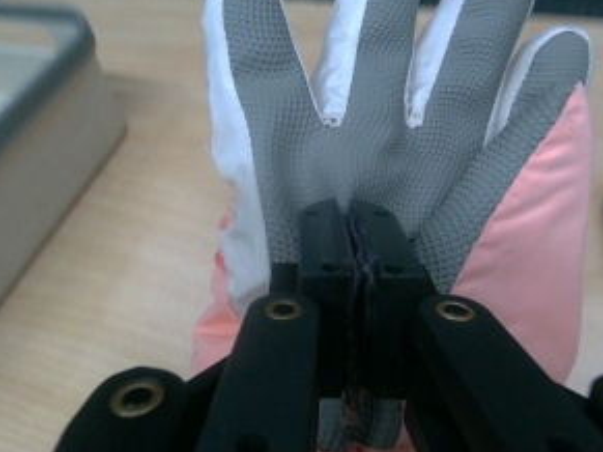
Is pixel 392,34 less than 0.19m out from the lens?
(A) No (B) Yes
B
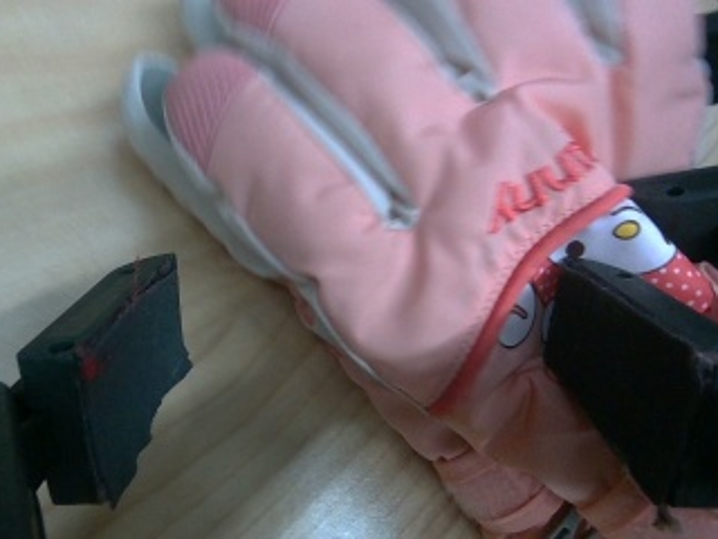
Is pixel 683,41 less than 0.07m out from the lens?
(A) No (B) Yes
A
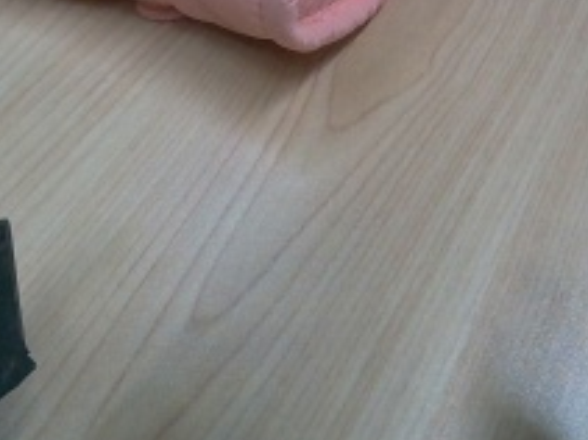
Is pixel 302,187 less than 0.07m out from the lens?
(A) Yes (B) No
B
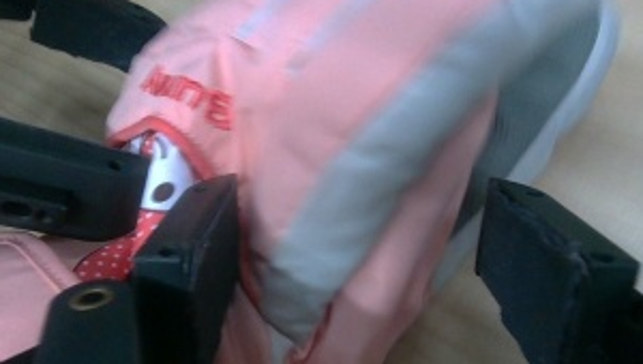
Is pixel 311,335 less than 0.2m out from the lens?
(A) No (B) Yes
B
